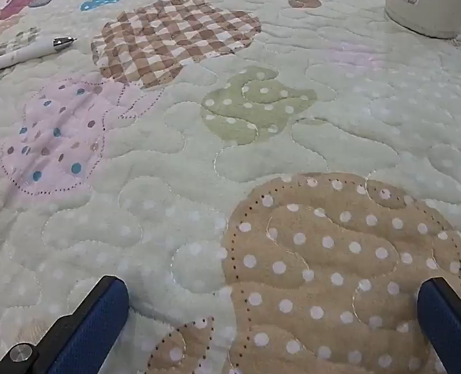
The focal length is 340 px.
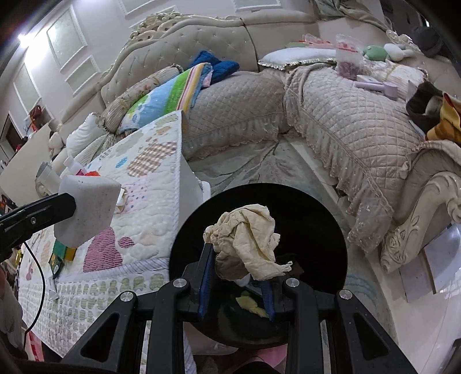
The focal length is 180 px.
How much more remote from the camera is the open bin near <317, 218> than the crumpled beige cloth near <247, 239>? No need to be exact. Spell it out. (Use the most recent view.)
Twelve centimetres.
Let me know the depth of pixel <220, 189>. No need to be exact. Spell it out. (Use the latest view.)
Ninety-three centimetres.
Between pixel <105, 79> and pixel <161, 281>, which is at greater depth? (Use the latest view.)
Pixel <105, 79>.
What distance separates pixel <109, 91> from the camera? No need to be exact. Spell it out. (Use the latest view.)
One hundred twelve centimetres.
